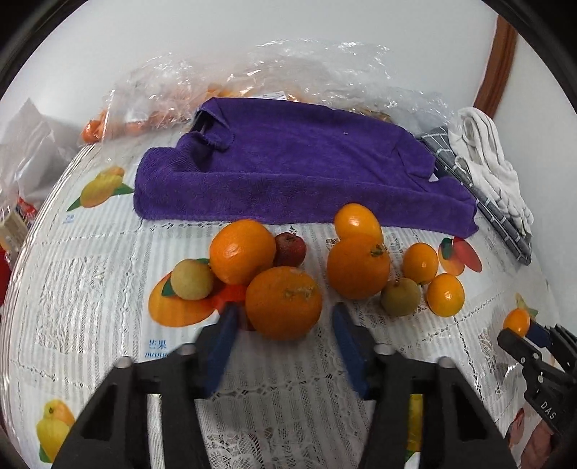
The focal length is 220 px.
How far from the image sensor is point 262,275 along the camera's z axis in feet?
0.37

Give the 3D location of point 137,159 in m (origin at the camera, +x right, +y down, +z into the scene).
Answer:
(-0.172, -0.106, 0.201)

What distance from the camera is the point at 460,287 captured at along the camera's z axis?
128 mm

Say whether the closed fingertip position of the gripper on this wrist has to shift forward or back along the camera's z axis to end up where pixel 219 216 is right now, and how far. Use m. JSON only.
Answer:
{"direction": "forward", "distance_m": 0.030}

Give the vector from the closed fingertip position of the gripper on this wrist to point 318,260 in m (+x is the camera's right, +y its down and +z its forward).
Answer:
(0.024, -0.028, 0.027)

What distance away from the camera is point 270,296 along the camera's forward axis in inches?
4.12

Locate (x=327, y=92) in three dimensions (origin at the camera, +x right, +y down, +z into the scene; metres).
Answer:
(0.069, -0.259, 0.291)

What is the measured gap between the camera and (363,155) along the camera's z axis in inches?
10.13

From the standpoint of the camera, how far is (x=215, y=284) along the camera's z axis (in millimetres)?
133

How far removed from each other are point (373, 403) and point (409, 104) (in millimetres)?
429

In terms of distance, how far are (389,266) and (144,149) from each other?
288 mm

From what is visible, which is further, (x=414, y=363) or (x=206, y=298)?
(x=206, y=298)

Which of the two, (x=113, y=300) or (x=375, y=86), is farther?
(x=375, y=86)

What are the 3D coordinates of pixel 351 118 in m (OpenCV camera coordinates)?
(0.105, -0.208, 0.292)

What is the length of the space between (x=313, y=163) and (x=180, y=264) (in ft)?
0.57

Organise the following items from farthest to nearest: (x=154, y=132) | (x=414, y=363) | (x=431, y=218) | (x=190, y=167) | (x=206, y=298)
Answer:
1. (x=154, y=132)
2. (x=431, y=218)
3. (x=190, y=167)
4. (x=206, y=298)
5. (x=414, y=363)

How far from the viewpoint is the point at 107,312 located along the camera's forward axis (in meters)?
0.10

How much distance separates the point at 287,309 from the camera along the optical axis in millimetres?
103

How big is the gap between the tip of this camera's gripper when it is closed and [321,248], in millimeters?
57

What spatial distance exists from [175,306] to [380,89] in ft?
1.39

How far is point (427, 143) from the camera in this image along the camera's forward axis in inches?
12.51

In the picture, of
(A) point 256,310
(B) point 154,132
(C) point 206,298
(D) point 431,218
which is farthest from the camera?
(B) point 154,132

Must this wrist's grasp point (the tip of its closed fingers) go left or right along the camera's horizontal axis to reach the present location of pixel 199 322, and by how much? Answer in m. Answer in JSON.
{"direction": "left", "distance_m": 0.049}

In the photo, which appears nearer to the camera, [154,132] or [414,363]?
[414,363]

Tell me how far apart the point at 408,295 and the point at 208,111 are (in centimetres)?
27.9

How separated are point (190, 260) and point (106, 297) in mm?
71

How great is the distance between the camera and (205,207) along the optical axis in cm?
15.3
